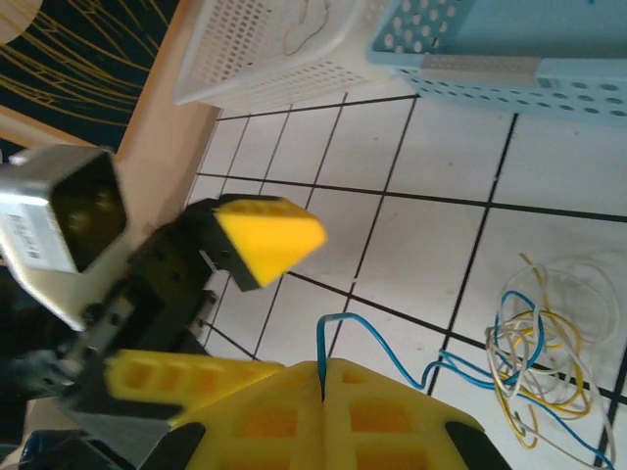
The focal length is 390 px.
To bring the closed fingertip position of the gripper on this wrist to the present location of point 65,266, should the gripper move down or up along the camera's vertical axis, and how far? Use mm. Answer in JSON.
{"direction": "up", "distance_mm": 24}

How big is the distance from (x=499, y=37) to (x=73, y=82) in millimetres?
594

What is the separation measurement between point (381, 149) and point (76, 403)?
32.5 centimetres

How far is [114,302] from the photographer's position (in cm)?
17.8

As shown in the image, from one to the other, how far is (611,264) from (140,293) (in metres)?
0.264

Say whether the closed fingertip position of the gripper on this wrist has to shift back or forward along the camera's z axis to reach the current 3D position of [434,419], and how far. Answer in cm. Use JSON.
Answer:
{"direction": "back", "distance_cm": 3.0}

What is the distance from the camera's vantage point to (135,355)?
139mm

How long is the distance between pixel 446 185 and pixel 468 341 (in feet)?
0.412

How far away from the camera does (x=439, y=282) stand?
297mm

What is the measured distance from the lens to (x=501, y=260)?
0.270 meters

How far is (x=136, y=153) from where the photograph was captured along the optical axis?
2.182 ft

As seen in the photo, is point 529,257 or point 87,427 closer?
point 87,427

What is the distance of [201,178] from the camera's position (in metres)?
0.643

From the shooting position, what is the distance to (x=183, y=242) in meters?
0.221

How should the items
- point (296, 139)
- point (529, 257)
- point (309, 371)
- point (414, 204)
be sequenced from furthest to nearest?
point (296, 139)
point (414, 204)
point (529, 257)
point (309, 371)

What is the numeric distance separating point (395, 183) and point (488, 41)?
0.462 ft

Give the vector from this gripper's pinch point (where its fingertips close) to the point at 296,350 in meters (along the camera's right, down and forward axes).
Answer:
(-0.019, 0.074, 0.286)

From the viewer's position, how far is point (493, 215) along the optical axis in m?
0.283

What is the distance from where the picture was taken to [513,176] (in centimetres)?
28.1

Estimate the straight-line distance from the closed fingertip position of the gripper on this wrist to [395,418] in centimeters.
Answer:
2.6

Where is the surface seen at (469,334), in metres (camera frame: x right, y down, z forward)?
(0.110, 0.067, 0.270)

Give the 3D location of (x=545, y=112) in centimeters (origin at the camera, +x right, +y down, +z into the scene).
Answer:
(16.1, -8.8, 26.7)

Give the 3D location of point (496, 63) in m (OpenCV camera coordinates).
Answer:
(0.106, -0.102, 0.221)

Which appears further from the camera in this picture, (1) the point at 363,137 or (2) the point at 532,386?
(1) the point at 363,137

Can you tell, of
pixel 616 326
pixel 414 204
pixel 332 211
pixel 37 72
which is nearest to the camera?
pixel 616 326

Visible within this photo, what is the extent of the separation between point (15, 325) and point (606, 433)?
1.009 feet

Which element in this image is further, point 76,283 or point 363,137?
point 363,137
